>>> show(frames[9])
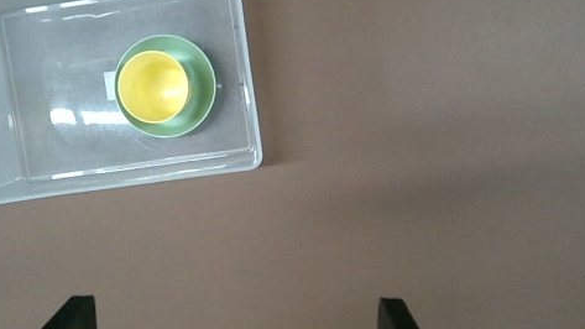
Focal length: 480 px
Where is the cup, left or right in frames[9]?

left

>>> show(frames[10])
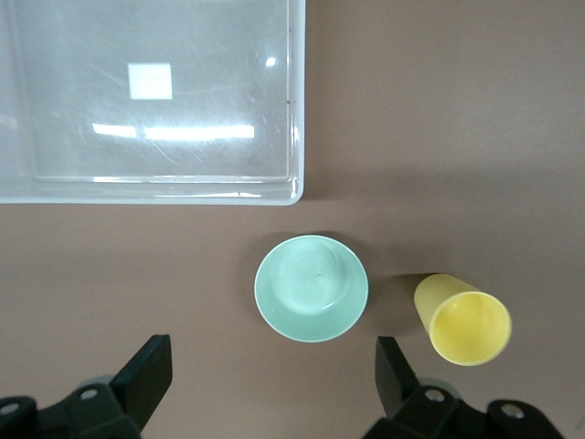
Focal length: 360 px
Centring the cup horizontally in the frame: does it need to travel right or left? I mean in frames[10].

left

